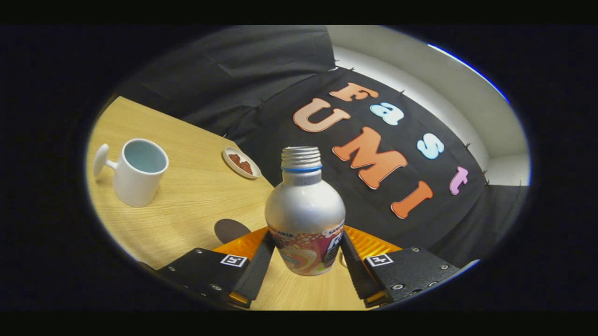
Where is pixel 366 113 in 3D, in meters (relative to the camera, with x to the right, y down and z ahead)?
(0.388, -0.431, 0.823)

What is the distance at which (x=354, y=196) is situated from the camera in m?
0.821

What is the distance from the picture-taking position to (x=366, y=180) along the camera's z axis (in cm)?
80.9

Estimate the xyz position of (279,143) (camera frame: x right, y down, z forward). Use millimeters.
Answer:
(-151, -217, 930)

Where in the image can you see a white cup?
[139,171]

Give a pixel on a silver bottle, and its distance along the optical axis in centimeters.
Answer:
(304, 210), 10.0 centimeters

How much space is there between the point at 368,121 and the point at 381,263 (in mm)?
932

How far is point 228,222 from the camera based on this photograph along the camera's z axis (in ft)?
0.930

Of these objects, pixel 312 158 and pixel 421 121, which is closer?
pixel 312 158

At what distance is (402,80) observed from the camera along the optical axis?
79.1 centimetres

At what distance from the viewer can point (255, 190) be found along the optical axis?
54.0 cm

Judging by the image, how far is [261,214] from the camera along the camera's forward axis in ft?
1.440

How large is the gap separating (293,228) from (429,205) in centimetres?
100.8

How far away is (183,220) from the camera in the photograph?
182 mm

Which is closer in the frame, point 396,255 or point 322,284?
point 396,255

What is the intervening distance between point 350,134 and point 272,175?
0.547m

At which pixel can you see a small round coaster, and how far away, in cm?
(231,231), 26.8 cm

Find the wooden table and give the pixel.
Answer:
(196,196)

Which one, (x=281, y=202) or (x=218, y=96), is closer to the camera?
(x=281, y=202)

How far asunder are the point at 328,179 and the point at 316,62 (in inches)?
38.74

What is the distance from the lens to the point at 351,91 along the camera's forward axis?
0.848 m
